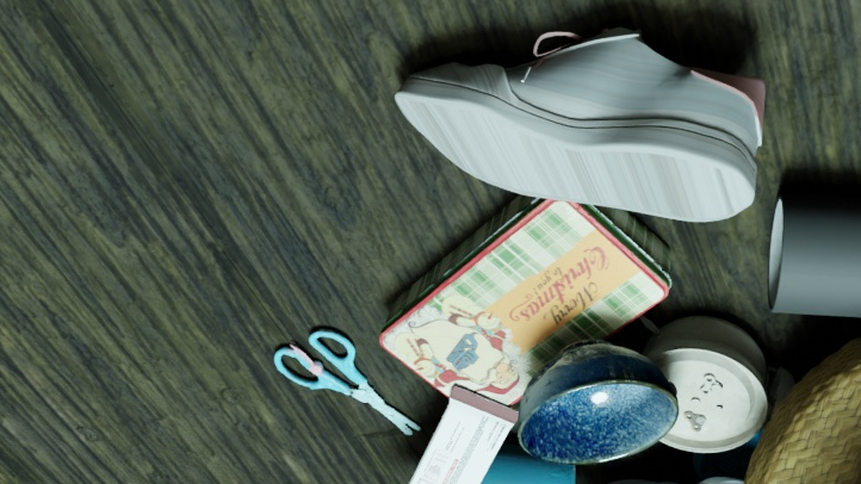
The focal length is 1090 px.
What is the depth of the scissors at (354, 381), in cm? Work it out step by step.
Edges: (272, 359), (419, 428)
True size across the line of sight: about 13.2 cm
Apparent size = sqrt((419 - 272)^2 + (428 - 359)^2) = 162 px
Depth = focal length * true size / apparent size = 1090 * 13.2 / 162 = 88.8 cm
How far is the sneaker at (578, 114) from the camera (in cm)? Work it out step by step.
Edges: (403, 84), (762, 142)
True size across the line of sight: about 22.1 cm
Apparent size = sqrt((762 - 403)^2 + (142 - 84)^2) = 364 px
Depth = focal length * true size / apparent size = 1090 * 22.1 / 364 = 66.2 cm
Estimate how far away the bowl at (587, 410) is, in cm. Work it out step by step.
Edges: (519, 406), (678, 406)
True size across the line of sight: about 11.2 cm
Apparent size = 678 - 519 = 159 px
Depth = focal length * true size / apparent size = 1090 * 11.2 / 159 = 76.8 cm
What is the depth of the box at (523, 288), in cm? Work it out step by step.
Edges: (415, 373), (632, 216)
True size across the line of sight: about 19.3 cm
Apparent size = sqrt((632 - 415)^2 + (373 - 216)^2) = 268 px
Depth = focal length * true size / apparent size = 1090 * 19.3 / 268 = 78.5 cm
